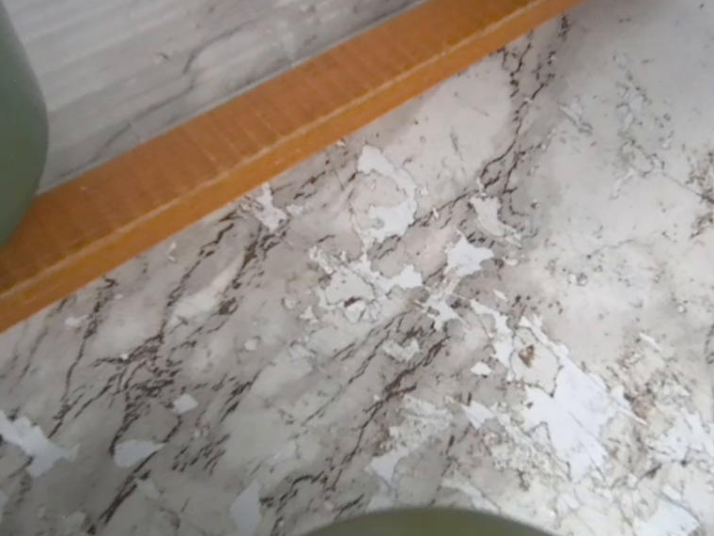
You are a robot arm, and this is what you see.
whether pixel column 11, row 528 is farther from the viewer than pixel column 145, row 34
no

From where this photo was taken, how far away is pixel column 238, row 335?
6.2 in

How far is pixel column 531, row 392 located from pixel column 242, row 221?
3.4 in

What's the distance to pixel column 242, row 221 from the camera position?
6.6 in

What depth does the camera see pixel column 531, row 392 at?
6.4 in

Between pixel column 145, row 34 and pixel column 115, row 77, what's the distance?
0.6 in

